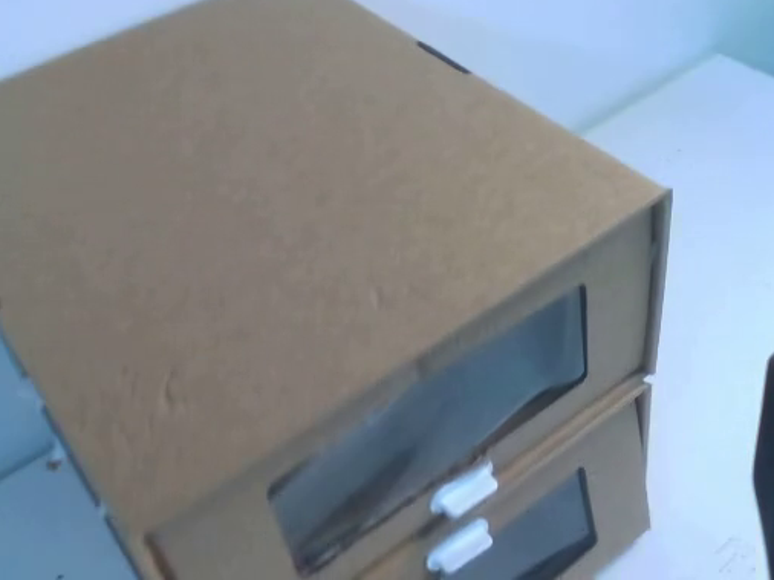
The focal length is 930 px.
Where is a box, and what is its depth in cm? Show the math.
Pixel: (288, 239)
Edge pixels: (45, 400), (549, 124)
Size in the image = √((549 − 45)² + (400 − 124)²) = 575 px
Physical size ≈ 26.1 cm
Distance = focal length × physical size ÷ size in the image = 930 × 26.1 ÷ 575 = 42.2 cm
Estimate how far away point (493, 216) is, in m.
0.429
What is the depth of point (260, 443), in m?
0.341
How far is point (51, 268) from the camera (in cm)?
42.7
